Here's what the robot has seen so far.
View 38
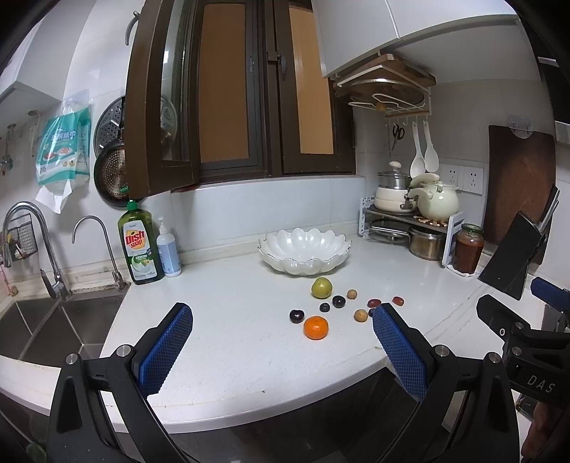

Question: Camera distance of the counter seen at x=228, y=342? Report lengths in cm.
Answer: 35.9 centimeters

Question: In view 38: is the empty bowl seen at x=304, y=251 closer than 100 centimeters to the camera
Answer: yes

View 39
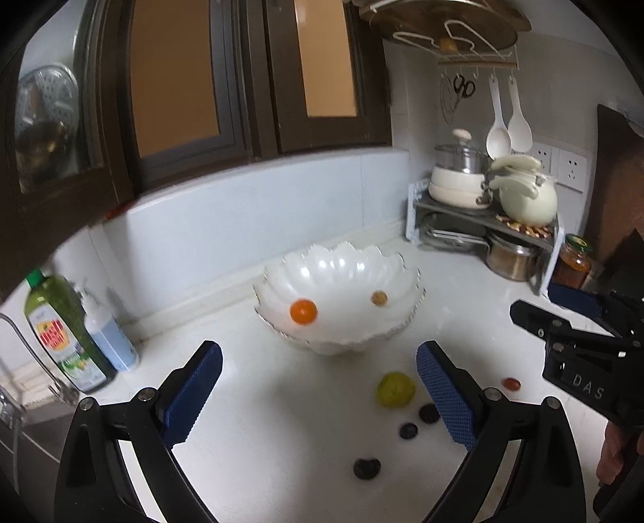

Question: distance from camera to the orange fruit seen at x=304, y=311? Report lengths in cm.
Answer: 39.4 centimeters

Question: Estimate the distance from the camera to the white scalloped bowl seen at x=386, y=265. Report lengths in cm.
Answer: 46.5 centimeters

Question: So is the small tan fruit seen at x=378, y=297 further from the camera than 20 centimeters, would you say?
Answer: yes

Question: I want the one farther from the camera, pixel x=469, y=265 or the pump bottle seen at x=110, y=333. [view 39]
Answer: pixel x=469, y=265

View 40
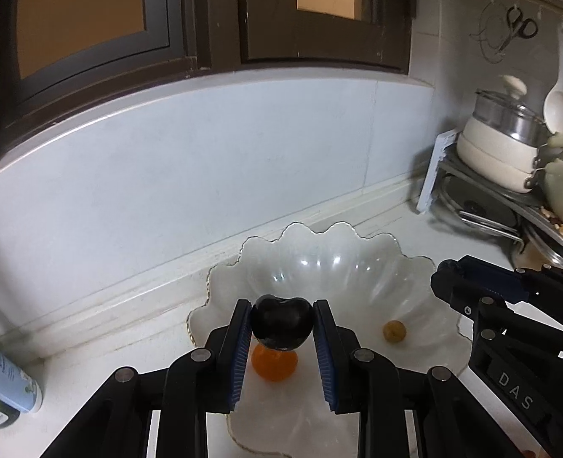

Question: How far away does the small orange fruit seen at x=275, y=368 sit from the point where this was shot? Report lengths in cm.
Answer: 21.6 centimeters

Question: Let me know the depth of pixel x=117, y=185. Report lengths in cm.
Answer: 20.8 centimeters

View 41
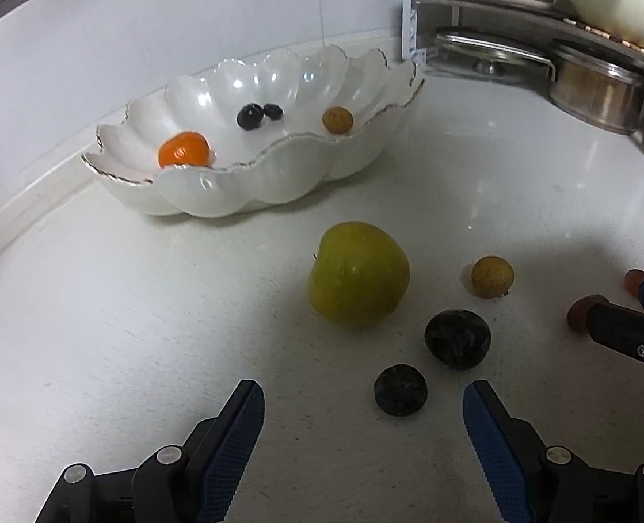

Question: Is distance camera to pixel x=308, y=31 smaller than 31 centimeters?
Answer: no

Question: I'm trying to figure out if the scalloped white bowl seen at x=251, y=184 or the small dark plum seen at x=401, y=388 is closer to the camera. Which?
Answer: the small dark plum

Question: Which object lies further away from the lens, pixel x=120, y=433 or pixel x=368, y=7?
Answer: pixel x=368, y=7

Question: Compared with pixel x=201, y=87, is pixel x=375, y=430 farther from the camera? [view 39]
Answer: no

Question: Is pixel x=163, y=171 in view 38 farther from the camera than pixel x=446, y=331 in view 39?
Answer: yes

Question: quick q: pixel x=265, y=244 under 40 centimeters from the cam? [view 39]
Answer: no

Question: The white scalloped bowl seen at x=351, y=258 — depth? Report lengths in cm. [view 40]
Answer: 31.9 centimeters

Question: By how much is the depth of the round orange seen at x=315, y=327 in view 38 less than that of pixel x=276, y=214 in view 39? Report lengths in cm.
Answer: 12.3 centimeters

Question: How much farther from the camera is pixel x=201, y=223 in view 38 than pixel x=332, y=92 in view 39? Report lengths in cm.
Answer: 19.4 centimeters

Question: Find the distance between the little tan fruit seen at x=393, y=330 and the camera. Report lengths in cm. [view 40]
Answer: 24.9 centimeters

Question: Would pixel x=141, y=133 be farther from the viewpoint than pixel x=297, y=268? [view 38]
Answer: no

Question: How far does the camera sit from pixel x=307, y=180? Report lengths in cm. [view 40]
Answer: 34.0 centimeters

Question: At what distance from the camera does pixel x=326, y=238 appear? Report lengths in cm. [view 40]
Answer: 32.6 centimeters

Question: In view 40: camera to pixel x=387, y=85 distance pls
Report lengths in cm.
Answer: 31.6 centimeters

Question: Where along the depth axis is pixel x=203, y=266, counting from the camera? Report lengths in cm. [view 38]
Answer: 67.5 centimeters

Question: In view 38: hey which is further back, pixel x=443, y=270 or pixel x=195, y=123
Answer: pixel x=195, y=123

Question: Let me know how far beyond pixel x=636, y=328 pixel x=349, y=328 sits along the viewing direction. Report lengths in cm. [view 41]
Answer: 8.0 centimeters

